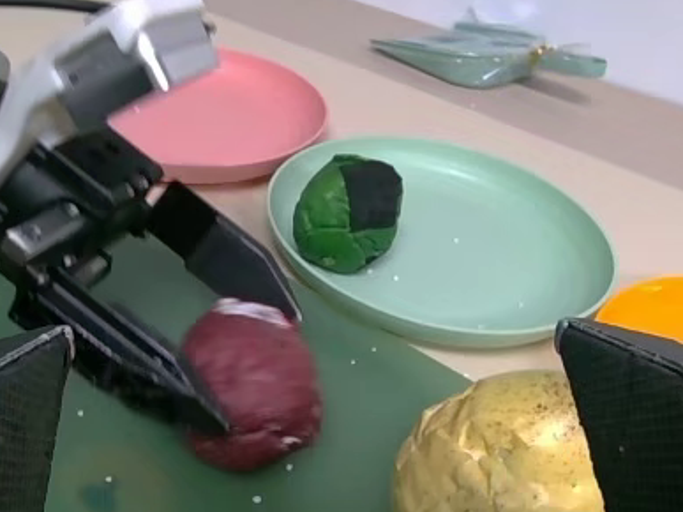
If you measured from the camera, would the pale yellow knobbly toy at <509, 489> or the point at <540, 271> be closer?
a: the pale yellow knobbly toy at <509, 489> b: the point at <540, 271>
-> a: the pale yellow knobbly toy at <509, 489>
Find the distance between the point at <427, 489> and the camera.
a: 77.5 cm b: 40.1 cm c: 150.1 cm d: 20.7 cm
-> d: 20.7 cm
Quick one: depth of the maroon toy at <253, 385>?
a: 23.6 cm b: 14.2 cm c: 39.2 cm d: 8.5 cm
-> a: 23.6 cm
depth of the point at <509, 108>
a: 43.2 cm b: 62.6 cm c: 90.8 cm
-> b: 62.6 cm
